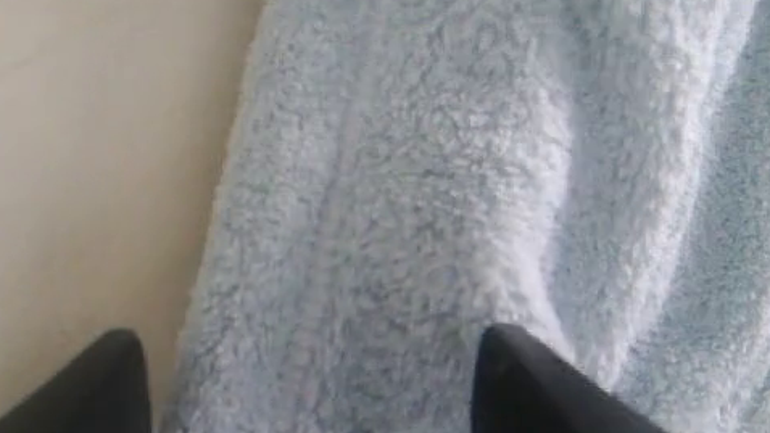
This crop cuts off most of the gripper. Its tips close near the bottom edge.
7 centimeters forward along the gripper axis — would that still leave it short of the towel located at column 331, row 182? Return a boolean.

false

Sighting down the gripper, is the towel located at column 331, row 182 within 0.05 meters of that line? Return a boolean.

true

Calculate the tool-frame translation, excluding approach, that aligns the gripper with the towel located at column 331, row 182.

0.2 centimeters to the right, 2.7 centimeters up

